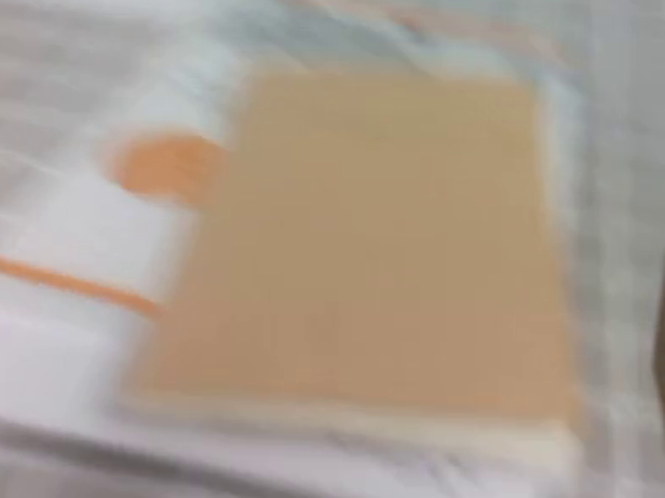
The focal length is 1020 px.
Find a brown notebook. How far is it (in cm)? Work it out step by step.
Pixel: (368, 288)
Opposite edges: (196, 228), (562, 277)
Span in pixels = sqrt((562 - 196)^2 + (277 - 228)^2) = 369 px
Real span ≈ 13.3 cm
Distance from the camera = focal length * real span / span in pixels = 1020 * 13.3 / 369 = 36.8 cm
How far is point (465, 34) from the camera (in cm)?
61.0
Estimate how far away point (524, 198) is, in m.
0.40
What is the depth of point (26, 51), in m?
0.56
